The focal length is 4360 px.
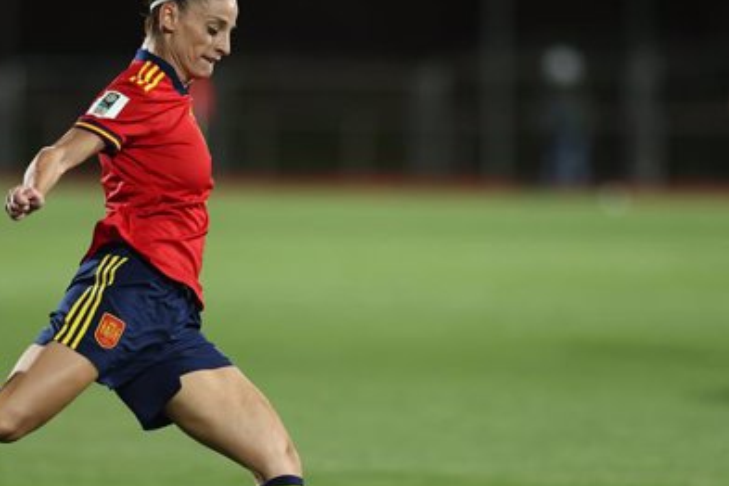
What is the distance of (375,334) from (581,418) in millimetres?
8433

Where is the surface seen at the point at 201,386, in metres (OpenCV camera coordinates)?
(-0.49, 0.43, 13.19)

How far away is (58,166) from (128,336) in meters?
0.76

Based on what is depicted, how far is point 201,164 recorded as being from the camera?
1336 centimetres

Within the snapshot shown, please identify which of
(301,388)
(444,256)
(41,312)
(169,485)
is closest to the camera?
(169,485)

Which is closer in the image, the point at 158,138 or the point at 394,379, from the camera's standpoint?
the point at 158,138

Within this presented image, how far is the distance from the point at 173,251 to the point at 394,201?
6601 centimetres

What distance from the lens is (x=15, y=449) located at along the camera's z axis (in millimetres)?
21878

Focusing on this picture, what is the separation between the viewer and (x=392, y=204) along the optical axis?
7607cm

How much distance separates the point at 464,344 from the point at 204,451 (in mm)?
9607

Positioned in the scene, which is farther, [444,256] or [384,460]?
[444,256]

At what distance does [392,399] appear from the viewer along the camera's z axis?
84.2ft

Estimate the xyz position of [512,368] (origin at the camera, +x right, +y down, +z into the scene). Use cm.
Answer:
(98, 83, 2883)

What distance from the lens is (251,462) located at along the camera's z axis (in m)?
13.4

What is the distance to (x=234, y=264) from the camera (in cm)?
4595

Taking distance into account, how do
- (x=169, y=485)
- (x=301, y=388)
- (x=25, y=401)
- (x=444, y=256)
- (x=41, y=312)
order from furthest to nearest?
(x=444, y=256)
(x=41, y=312)
(x=301, y=388)
(x=169, y=485)
(x=25, y=401)

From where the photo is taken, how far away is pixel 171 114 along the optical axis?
43.3ft

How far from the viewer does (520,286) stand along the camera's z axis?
136 feet

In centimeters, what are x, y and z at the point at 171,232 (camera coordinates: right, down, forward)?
(-59, -3, 1327)

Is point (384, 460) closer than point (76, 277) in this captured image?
No

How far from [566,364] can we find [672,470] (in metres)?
8.52

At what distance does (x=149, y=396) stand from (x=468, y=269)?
3217 cm

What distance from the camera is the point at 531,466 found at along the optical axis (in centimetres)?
2083
